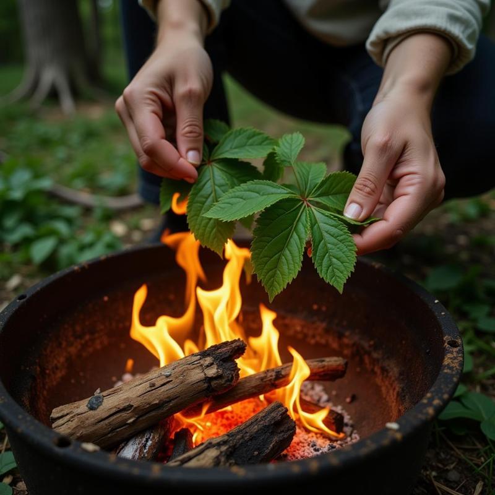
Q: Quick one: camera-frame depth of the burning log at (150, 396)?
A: 67.3 centimetres
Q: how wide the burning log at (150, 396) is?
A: 4.1 centimetres
